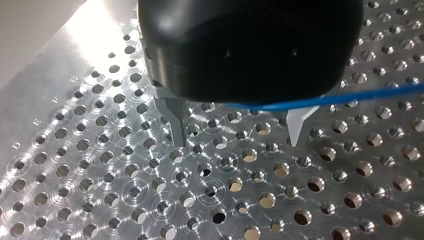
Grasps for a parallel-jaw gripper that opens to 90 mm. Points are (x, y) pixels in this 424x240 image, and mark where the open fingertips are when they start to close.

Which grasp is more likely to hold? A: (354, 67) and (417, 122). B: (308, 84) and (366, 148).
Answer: B

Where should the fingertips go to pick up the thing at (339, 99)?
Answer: [[324, 87], [370, 121]]

